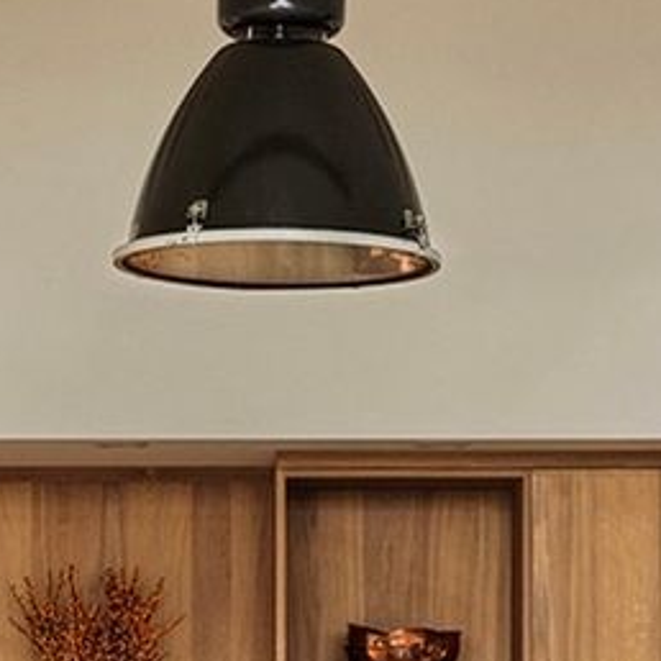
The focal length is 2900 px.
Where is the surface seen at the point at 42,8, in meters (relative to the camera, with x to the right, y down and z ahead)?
(-0.56, -0.62, 5.56)

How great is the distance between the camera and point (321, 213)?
3.93 metres

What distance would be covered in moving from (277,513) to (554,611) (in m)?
0.58

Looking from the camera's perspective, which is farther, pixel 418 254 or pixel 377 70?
pixel 377 70

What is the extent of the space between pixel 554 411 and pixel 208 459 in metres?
0.79

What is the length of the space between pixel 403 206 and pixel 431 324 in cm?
154

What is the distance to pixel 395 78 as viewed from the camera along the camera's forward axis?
220 inches

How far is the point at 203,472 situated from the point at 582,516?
85 centimetres

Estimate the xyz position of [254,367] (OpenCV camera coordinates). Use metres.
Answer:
(-0.15, 0.07, 5.58)

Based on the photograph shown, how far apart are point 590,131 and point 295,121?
1672 millimetres

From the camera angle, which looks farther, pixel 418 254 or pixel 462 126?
pixel 462 126

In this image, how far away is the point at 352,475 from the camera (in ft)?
19.3

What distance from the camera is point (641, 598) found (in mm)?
5859

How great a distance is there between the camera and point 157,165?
4101mm

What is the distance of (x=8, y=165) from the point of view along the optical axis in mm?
5550

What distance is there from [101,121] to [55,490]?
99cm

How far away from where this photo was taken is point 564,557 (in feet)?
19.2

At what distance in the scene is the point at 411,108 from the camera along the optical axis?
5.60m

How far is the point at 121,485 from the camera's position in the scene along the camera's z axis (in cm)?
621

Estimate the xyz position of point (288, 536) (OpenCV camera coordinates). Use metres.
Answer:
(-0.09, 0.43, 6.14)
